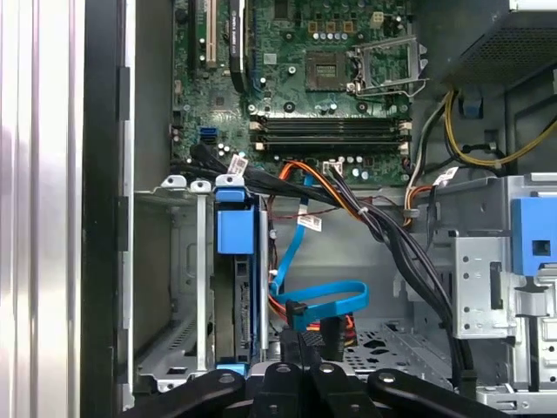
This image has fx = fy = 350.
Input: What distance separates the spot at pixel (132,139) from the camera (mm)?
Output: 200 millimetres.
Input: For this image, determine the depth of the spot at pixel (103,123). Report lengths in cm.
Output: 19.4 centimetres.
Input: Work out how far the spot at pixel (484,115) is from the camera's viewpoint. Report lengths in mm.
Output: 368 millimetres.
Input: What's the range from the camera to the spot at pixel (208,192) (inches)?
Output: 8.4 inches.
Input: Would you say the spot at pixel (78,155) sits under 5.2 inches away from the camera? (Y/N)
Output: N.
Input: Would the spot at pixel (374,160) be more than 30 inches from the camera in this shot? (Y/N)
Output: N.
